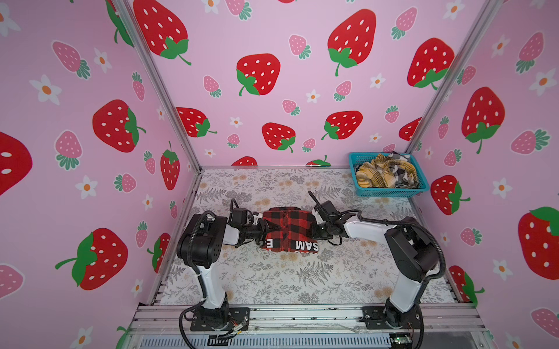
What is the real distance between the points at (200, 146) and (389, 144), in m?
1.033
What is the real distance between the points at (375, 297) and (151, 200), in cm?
95.4
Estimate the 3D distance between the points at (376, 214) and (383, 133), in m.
0.427
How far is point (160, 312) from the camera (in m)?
0.795
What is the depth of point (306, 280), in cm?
84.2
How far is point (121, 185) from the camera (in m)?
0.704
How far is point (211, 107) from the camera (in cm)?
96.4
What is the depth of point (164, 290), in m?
0.821
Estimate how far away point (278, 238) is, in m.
0.879
